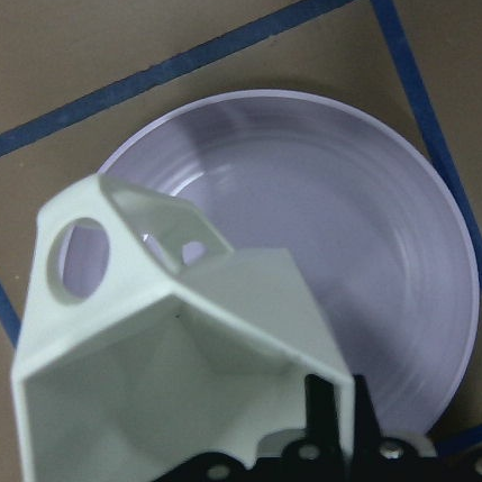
(1) whats the distance gripper tips -> the plate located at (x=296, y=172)
Tell me briefly.
Solution: 110 mm from the fingertips.
